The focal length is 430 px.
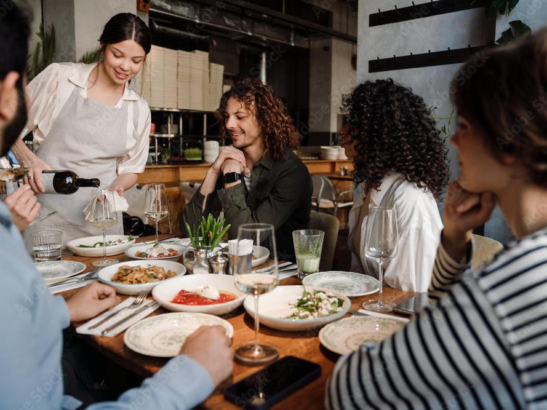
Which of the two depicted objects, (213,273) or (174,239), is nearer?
(213,273)

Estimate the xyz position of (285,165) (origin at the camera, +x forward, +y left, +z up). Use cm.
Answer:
(226, -6, 21)

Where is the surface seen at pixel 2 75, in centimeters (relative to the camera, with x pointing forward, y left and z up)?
(65, 40, 19)

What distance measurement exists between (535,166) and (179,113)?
23.2ft

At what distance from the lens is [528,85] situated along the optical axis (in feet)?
2.11

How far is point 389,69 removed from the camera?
3406 mm

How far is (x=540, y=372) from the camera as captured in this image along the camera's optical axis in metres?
0.58

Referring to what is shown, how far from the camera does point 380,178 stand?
186 cm

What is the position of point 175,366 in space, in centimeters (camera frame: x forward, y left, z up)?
(81, 18, -30)

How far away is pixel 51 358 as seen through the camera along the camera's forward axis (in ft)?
2.42

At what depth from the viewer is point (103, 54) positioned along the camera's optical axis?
2.22 metres

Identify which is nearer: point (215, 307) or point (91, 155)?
point (215, 307)

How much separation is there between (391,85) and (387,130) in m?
0.21

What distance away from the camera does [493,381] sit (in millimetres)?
598

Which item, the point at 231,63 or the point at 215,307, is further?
the point at 231,63

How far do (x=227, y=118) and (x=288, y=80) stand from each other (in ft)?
25.1

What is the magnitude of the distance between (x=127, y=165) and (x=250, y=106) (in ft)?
2.54

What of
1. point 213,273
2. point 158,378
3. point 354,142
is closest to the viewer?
point 158,378

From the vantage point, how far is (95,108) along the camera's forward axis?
7.50 ft

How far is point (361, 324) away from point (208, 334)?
0.38m

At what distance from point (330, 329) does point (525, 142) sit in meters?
0.60

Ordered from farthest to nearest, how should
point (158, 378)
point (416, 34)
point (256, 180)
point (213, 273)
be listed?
point (416, 34) > point (256, 180) > point (213, 273) > point (158, 378)

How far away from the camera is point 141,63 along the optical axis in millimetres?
2312
